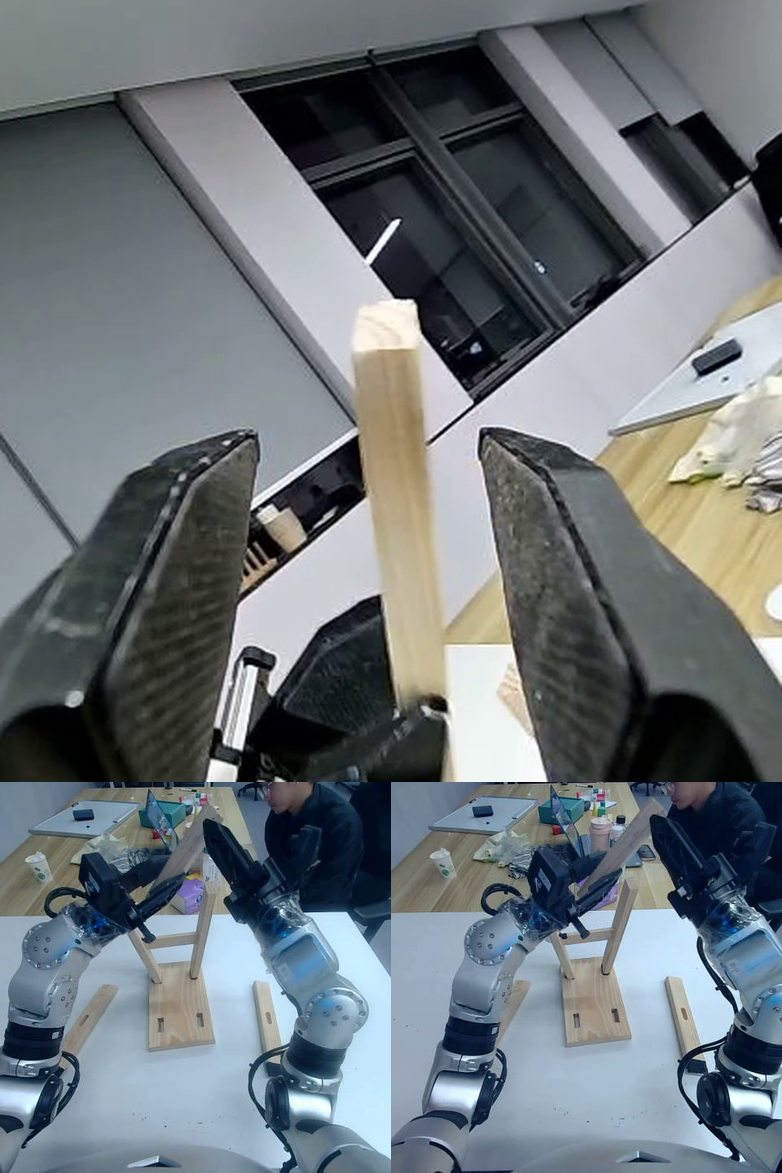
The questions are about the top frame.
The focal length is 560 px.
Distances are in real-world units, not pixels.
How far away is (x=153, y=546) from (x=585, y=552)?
48 millimetres

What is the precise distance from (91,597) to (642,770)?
5.6cm

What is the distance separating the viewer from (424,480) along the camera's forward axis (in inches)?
4.43

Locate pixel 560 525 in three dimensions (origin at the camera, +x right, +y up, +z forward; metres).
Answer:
(0.020, -0.016, 0.067)

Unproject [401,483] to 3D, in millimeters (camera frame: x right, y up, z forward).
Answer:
(2, -18, 111)

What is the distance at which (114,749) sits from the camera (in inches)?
2.05

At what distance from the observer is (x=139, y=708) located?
56 millimetres

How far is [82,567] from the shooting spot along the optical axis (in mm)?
58

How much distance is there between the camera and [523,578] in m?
0.08

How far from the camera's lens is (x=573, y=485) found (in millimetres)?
72

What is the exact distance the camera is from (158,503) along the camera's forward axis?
0.07 metres

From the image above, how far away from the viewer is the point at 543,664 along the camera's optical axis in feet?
0.23

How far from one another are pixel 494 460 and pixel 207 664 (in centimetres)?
5.3

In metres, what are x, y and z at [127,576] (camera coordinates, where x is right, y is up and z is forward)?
(-0.028, -0.020, 0.057)

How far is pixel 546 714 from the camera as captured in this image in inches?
2.74
